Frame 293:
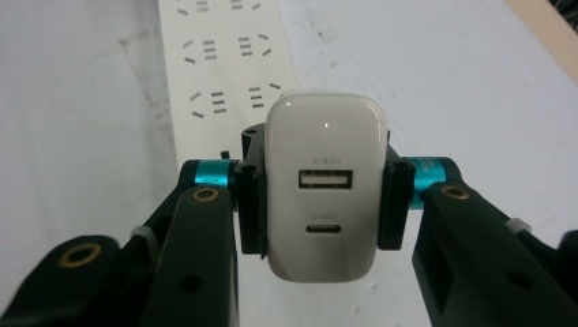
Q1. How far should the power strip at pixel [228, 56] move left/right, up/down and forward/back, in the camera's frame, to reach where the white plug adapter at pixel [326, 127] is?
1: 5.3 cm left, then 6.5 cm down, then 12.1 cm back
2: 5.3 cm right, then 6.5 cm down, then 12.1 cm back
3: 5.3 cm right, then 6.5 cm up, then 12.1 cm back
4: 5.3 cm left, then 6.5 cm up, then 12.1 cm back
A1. 2

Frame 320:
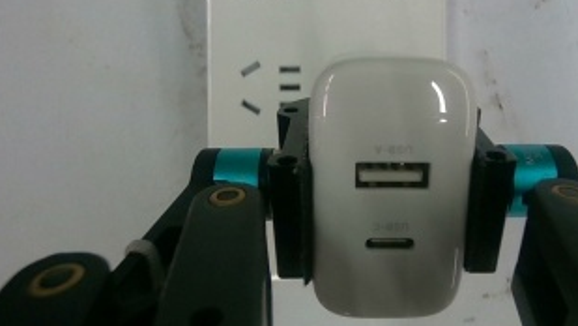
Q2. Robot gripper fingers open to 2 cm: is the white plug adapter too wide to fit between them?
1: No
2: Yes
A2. 2

